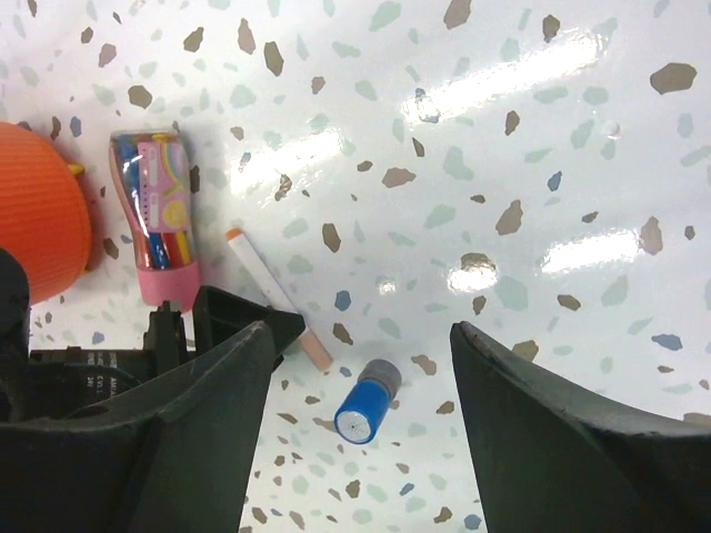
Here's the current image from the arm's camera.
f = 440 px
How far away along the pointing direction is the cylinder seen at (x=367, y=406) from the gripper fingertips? Looks like 2.6 cm.
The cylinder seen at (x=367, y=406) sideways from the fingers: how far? That's 0.3 cm right.
